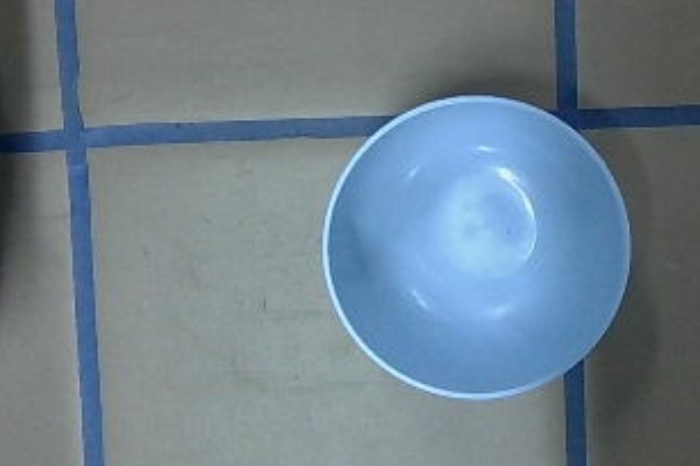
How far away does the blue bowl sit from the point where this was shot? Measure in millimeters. About 518mm.
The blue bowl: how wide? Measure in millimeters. About 138mm.
